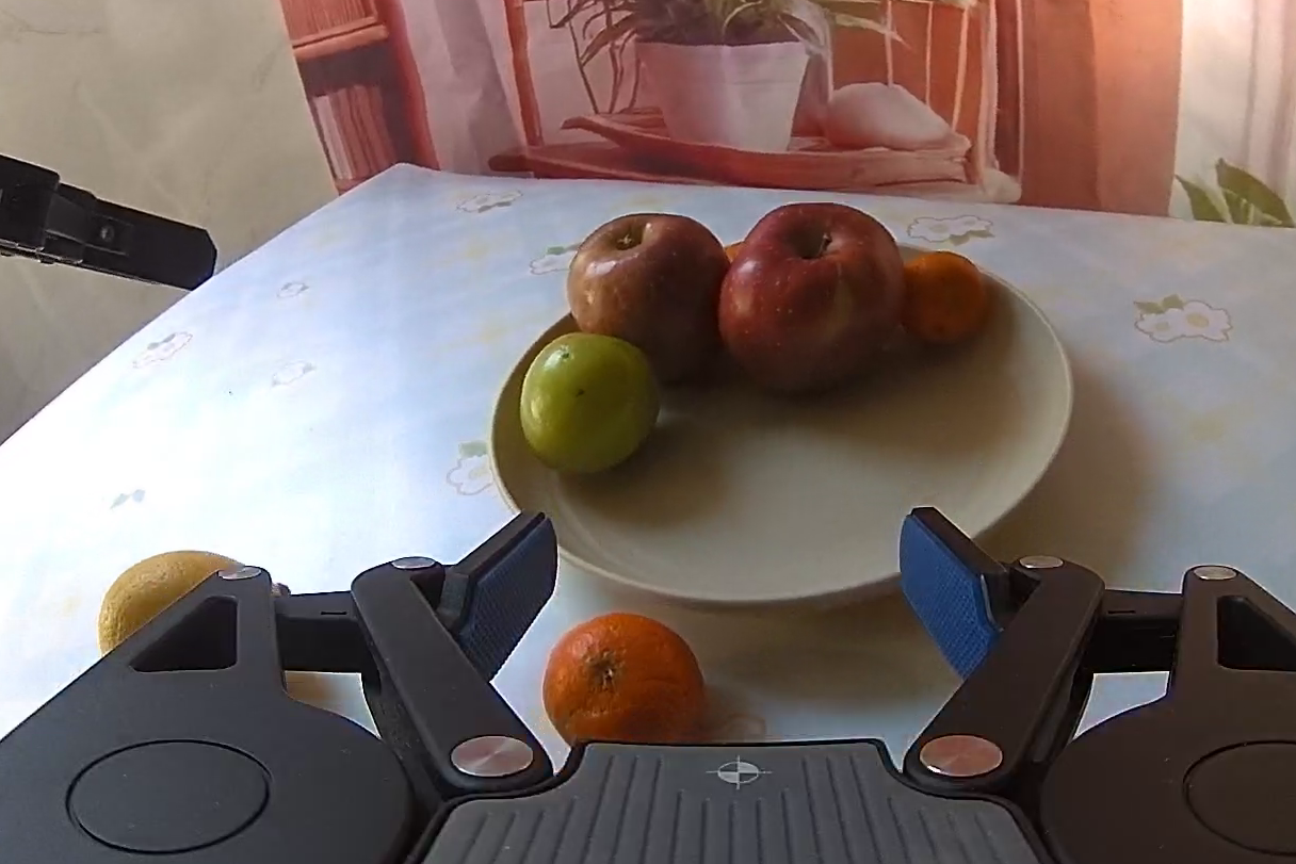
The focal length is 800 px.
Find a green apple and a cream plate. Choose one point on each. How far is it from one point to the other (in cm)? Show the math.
Green apple: pixel (590, 392), depth ~ 24.6 cm
Cream plate: pixel (756, 498), depth ~ 24.7 cm
Gap across the image ~ 6.1 cm
Depth gap = 24.7 - 24.6 = 0.1 cm
Straight-line distance = sqrt(gap across the image**2 + depth gap**2) = sqrt(6.1**2 + 0.1**2) = 6.1 cm
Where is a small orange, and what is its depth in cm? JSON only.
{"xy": [619, 675], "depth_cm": 16.6}
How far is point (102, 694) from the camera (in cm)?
5.2
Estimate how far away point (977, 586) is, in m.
0.095
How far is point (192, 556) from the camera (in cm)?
19.0
